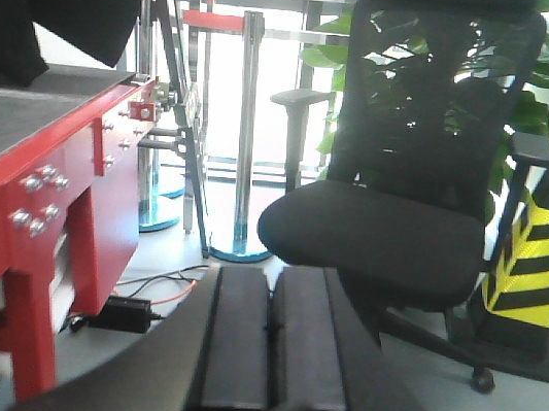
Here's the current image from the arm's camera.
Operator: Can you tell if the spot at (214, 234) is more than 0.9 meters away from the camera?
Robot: yes
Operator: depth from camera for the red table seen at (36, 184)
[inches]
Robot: around 20.3 inches
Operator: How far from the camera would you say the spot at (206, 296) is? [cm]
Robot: around 10.1 centimeters
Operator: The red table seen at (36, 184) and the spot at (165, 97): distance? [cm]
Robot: around 53.7 centimeters
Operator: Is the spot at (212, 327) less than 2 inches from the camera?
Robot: no
